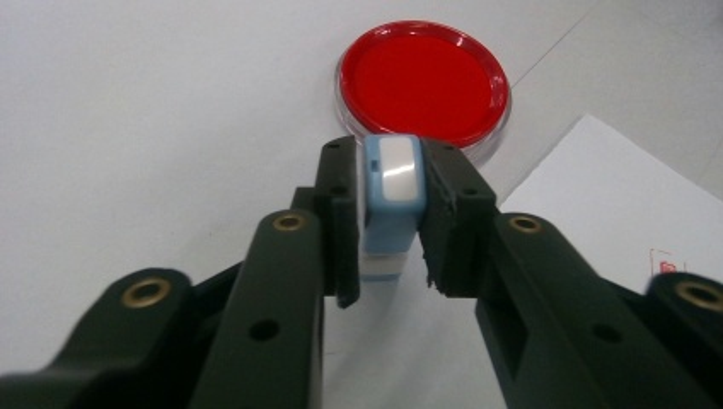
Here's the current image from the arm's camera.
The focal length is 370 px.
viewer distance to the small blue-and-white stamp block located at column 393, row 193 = 0.096 m
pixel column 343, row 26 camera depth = 0.197 m
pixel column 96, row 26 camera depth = 0.184 m
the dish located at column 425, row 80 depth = 0.166 m
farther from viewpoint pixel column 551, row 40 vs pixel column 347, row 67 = pixel column 551, row 40
